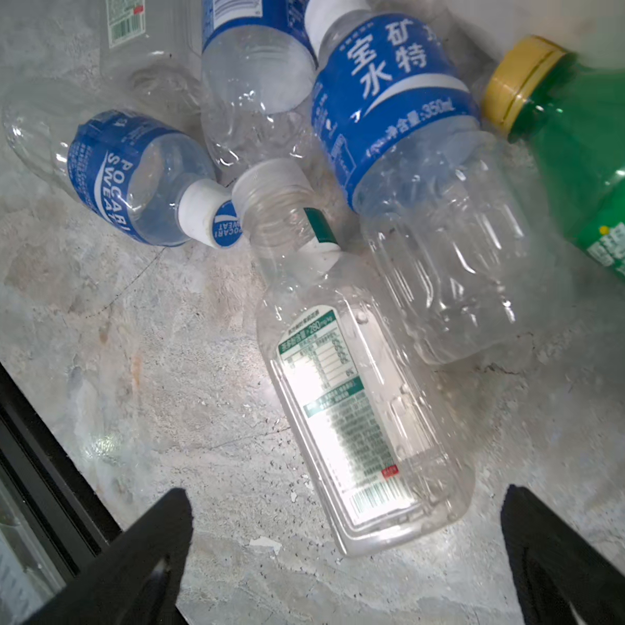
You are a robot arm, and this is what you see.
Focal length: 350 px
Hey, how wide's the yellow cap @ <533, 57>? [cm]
1.6

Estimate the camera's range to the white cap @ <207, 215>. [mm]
176

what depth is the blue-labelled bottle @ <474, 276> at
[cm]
11.7

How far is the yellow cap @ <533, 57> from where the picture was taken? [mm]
125

